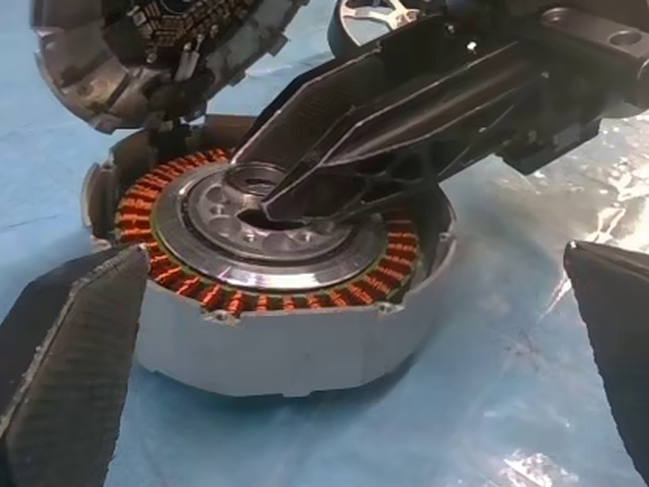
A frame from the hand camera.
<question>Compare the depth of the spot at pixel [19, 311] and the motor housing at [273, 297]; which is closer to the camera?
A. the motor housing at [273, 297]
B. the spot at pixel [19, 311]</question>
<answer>B. the spot at pixel [19, 311]</answer>
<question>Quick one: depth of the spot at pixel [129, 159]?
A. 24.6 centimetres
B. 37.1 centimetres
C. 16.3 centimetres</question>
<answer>C. 16.3 centimetres</answer>
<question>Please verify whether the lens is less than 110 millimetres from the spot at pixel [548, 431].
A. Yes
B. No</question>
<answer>B. No</answer>
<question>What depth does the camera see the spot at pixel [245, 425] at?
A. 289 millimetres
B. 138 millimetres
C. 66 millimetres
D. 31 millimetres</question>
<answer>B. 138 millimetres</answer>
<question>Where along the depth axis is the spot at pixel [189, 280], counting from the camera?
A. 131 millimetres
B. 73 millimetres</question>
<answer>A. 131 millimetres</answer>
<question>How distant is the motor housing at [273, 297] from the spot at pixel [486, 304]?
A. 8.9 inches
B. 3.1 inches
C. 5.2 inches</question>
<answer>B. 3.1 inches</answer>
